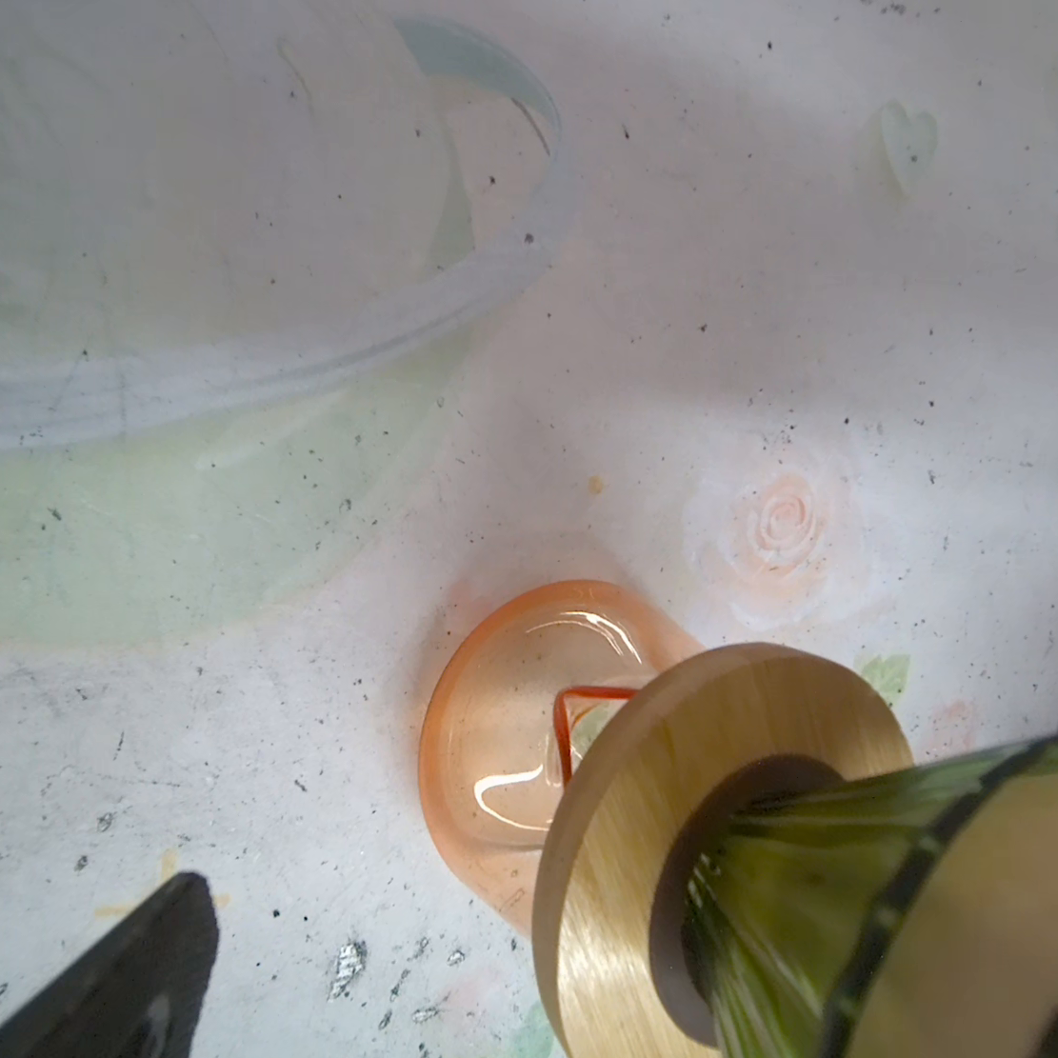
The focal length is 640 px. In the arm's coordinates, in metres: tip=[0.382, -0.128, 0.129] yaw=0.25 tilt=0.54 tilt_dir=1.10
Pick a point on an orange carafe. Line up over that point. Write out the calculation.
Orange carafe: at (498, 749)
Where the gripper would land: (385, 692)
Error right in the picture ≈ 0.035 m
Error up in the picture ≈ -0.020 m
Picture right, in the arm's axes = (cos(yaw), sin(yaw)) = (cos(0.25), sin(0.25)) = (0.969, 0.247)
Picture up, in the arm's axes = (-sin(yaw), cos(yaw)) = (-0.247, 0.969)
Move = error right · picture right + error up · picture up = 0.035 · (0.969, 0.247) + (-0.020) · (-0.247, 0.969) = (0.039, -0.011) m
New position = tip + move = (0.382, -0.128) + (0.039, -0.011) = (0.421, -0.139) m
Distance to move = √(0.039² + (-0.011)²) = 0.041 m
Lined up before the move (within 0.02 m)? 0.041 ≥ 0.02, so no
